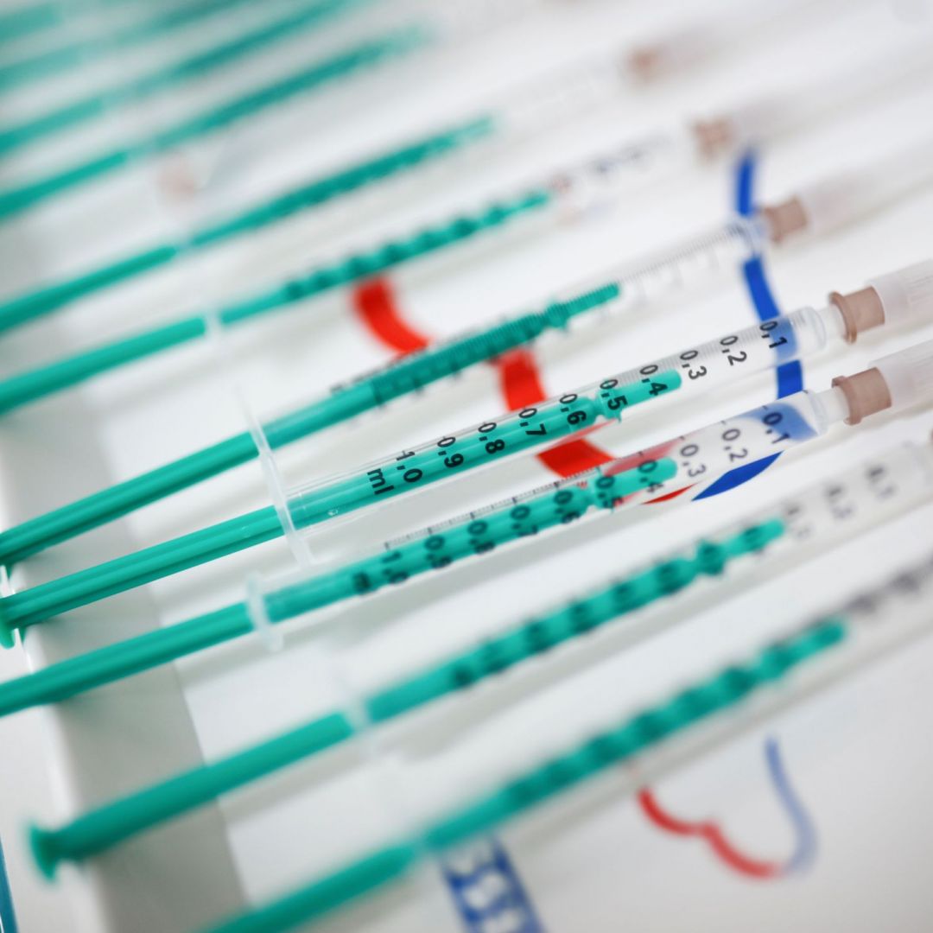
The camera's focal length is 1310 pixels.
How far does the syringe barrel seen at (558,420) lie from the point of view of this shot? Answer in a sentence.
The camera is separated from the syringe barrel seen at (558,420) by 176 mm.

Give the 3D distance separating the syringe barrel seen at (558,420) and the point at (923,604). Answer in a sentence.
The actual distance between the syringe barrel seen at (558,420) and the point at (923,604) is close to 52 mm.

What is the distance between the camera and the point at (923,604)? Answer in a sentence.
The distance from the camera to the point at (923,604) comes out to 165 mm.

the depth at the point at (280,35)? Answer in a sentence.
The point at (280,35) appears at a camera distance of 250 mm.

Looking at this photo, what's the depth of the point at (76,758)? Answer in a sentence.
The distance from the camera to the point at (76,758) comes out to 163 mm.

